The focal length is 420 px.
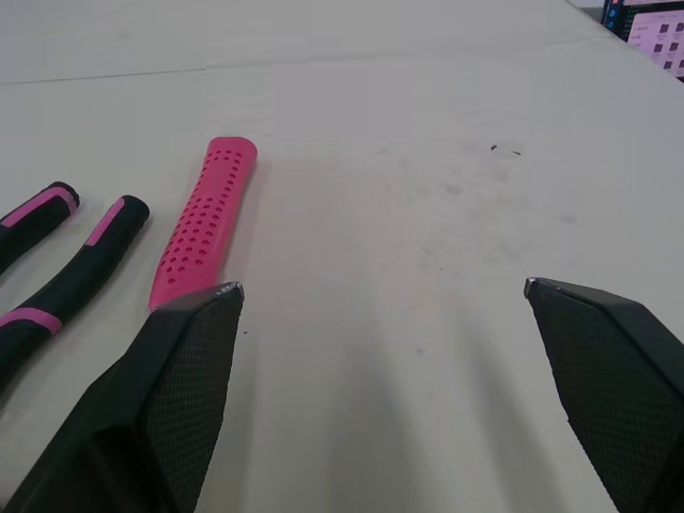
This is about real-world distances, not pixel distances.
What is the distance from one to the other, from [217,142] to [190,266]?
77 mm

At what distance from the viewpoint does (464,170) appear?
204 mm

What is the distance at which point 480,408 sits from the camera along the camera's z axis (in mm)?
126

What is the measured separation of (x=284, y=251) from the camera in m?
0.172

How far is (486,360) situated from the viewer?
0.448 feet

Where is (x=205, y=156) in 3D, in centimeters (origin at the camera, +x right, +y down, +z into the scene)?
(-6.4, -4.7, 20.0)

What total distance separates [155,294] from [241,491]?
0.233ft

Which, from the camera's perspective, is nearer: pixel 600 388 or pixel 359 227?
pixel 600 388

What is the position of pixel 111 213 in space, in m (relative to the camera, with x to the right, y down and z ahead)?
(-0.094, -0.018, 0.172)

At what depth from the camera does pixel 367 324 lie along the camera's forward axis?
0.148 m

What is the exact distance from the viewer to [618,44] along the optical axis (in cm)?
30.1

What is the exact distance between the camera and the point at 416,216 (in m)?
0.184

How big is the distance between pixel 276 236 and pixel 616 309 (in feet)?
0.428

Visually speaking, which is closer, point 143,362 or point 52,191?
point 143,362

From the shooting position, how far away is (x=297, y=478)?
0.375 ft

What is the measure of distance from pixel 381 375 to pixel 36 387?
112mm

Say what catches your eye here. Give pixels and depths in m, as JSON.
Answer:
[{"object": "hammer", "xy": [204, 229], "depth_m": 0.165}]

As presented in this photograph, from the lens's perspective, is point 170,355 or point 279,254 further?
point 279,254
